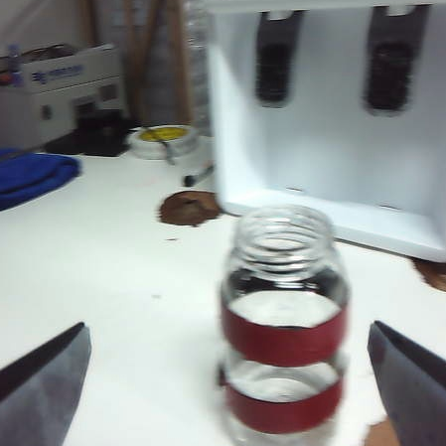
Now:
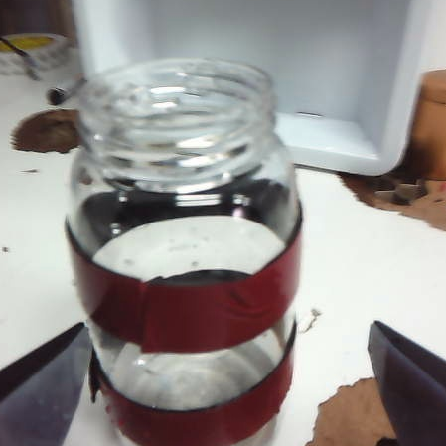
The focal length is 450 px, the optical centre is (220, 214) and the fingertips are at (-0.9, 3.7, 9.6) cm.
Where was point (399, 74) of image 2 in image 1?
out of view
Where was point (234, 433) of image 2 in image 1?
[301, 424]
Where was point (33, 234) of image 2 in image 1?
[175, 287]
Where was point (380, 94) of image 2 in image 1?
[445, 199]
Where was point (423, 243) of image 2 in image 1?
out of view
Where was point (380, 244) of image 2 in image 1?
[436, 318]
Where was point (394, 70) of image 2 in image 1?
out of view
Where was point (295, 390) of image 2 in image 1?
[348, 410]
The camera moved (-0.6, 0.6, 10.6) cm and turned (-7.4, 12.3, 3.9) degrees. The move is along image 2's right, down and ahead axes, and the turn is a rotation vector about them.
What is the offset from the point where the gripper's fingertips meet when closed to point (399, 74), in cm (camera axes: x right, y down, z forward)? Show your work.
Match in image 1: out of view, so can't triangulate
Depth by eye: about 28.1 cm
Right of the camera = (x - centre x) * depth / focal length = (399 - 220) * 28.1 / 450 = 11.2 cm
Down from the camera = (y - centre y) * depth / focal length = (74 - 214) * 28.1 / 450 = -8.7 cm
From the fingertips = (right, down, depth) - fingertips = (11.2, -8.7, 28.1) - (-0.9, 3.7, 9.6) = (12.1, -12.4, 18.5) cm
Between the fingers? no
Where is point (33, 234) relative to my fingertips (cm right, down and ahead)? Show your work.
Match in image 1: (175, 287)
Lens distortion: small
Without the rotation = (175, 287) rotated by (7.4, -12.3, -3.9) degrees = (78, 236)
Shift in x = 78 - 33 = 45 px
Pixels from centre = 78 - 220 = -142 px
Depth = (focal length * move right - pixels from centre * move ahead) / shift = (450 * (-0.6) - (-142) * 10.6) / 45 = (-270 - (-1505.2)) / 45 = 1235.2 / 45 = 27.4 cm
Right of the camera = (x - centre x) * depth / focal length = (33 - 220) * 27.4 / 450 = -11.4 cm
Down from the camera = (y - centre y) * depth / focal length = (234 - 214) * 27.4 / 450 = 1.2 cm
From the fingertips = (right, down, depth) - fingertips = (-11.4, 1.2, 27.4) - (-0.9, 3.7, 9.6) = (-10.5, -2.5, 17.8) cm
Between the fingers? no
